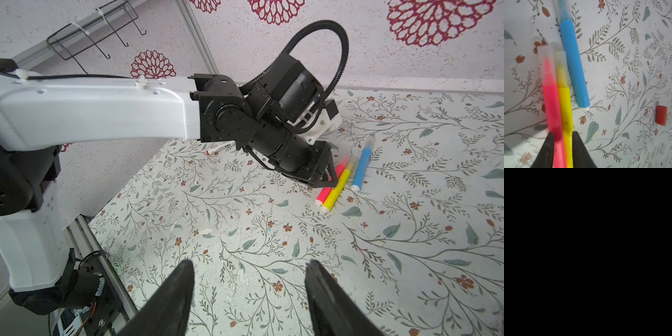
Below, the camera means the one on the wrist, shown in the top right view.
Compute the norm of the vector from the surface at column 590, row 88 to the surface at column 548, row 22. -> 9.3 cm.
Give me the depth of the surface at column 507, row 89. -> 7.3 cm.
Estimate depth: the blue pen at column 573, row 65. -> 10.6 cm.
Is the surface at column 612, row 41 located more distant from the camera compared to the surface at column 548, row 22? -> Yes.
